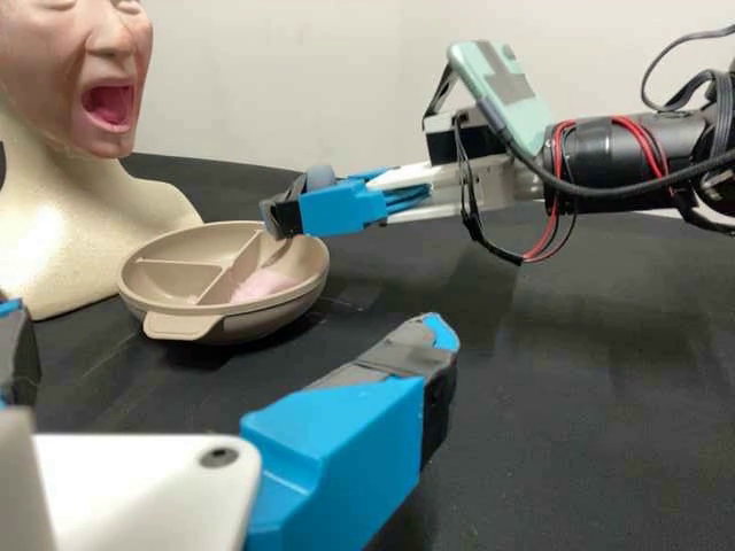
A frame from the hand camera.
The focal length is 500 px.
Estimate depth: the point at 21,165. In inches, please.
Around 17.6 inches.

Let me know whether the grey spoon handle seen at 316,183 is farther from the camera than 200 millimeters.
Yes

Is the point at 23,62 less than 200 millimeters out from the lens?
No

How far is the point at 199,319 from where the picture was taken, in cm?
Estimated at 35.0 centimeters.

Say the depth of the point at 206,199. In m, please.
That's 0.685 meters.

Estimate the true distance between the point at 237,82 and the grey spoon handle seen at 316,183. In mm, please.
I'd say 484 millimeters.

